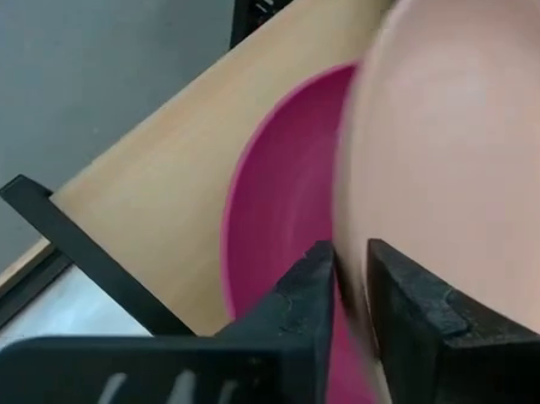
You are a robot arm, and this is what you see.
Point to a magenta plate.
(277,212)
